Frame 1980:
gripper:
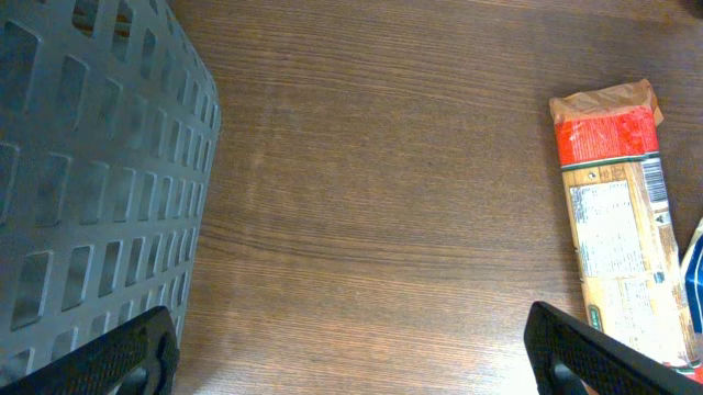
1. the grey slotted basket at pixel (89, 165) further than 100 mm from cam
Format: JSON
{"value": true}
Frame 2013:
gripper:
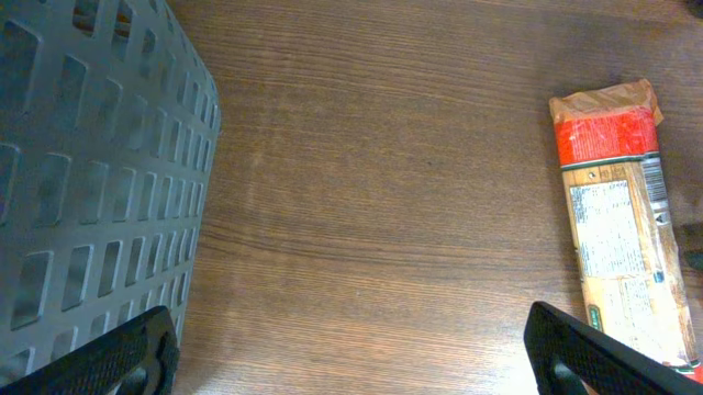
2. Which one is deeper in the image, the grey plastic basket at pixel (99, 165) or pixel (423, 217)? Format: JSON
{"value": "pixel (423, 217)"}
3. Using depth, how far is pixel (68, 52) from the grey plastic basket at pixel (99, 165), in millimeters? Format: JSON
{"value_mm": 54}
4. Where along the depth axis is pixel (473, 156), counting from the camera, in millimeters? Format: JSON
{"value_mm": 347}
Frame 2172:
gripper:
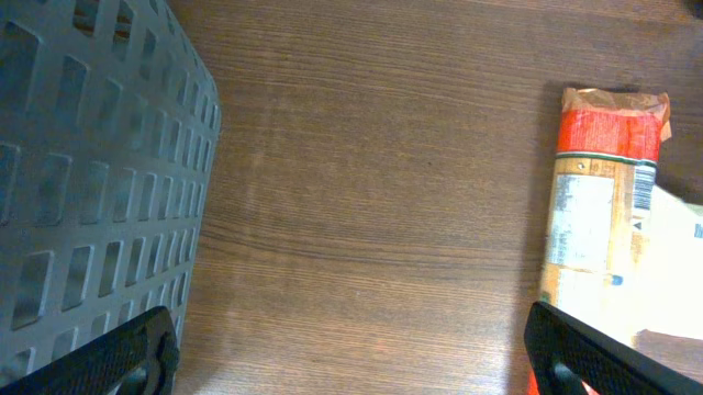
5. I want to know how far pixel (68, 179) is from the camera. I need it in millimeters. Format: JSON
{"value_mm": 154}
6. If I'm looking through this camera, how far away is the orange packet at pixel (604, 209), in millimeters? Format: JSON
{"value_mm": 307}
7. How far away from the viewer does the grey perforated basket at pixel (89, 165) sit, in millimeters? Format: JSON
{"value_mm": 167}
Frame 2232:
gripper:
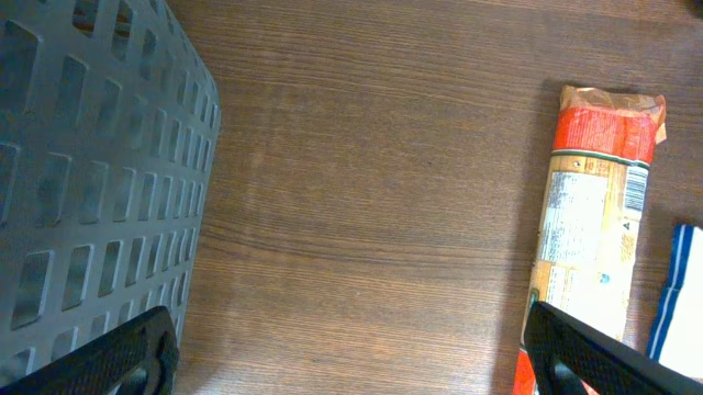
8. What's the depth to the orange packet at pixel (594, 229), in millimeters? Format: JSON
{"value_mm": 306}
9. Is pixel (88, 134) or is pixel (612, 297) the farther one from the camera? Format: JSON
{"value": "pixel (612, 297)"}
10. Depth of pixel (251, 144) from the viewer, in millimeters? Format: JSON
{"value_mm": 347}
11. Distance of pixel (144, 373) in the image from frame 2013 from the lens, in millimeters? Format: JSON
{"value_mm": 84}
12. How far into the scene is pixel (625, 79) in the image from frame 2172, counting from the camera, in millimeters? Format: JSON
{"value_mm": 350}
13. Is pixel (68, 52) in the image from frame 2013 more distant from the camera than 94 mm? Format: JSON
{"value": true}
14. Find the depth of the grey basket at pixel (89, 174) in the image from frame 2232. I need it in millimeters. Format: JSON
{"value_mm": 168}
